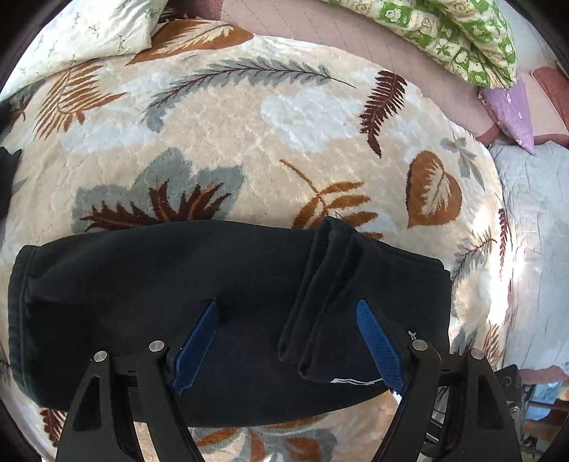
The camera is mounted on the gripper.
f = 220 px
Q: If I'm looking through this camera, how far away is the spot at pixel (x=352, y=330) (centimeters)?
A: approx. 13.4 cm
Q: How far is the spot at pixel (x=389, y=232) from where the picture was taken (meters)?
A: approx. 0.200 m
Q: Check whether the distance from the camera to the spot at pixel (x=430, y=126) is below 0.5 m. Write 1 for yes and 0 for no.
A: 1
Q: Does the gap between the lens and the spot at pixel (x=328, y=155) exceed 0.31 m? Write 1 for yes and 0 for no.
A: 0
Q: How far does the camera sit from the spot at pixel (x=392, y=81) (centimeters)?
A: approx. 26.4 cm
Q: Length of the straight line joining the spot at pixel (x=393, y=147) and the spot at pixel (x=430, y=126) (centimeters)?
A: approx. 15.4 cm
